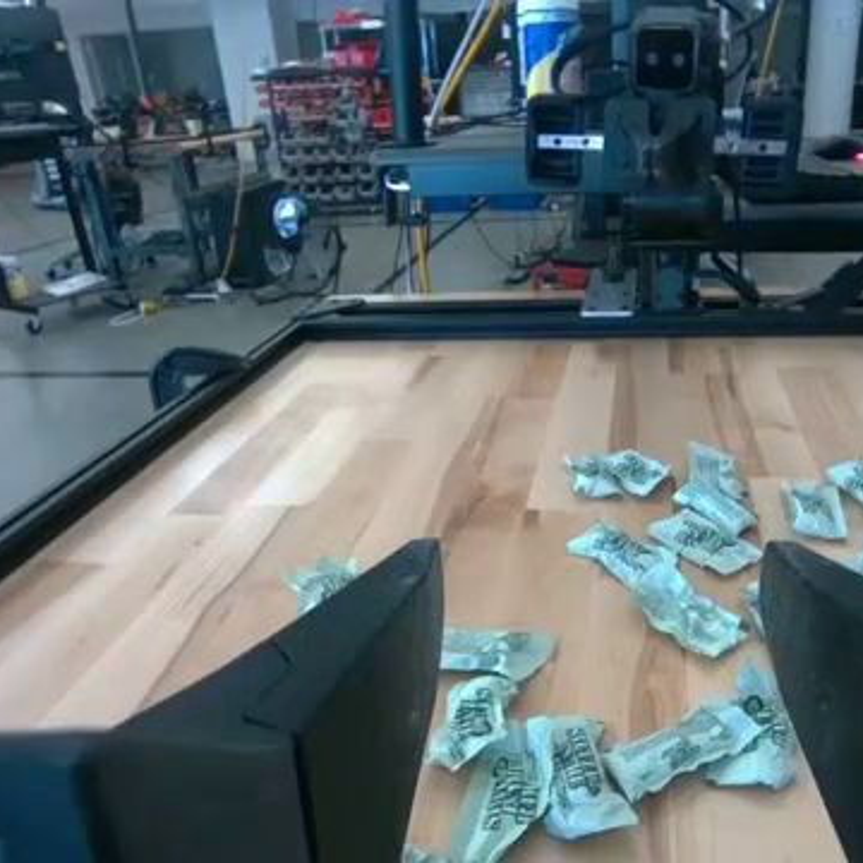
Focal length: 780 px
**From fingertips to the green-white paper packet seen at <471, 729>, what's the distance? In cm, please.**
16.9

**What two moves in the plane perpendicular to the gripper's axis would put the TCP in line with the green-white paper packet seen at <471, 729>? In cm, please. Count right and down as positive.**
[-3.2, 12.3]

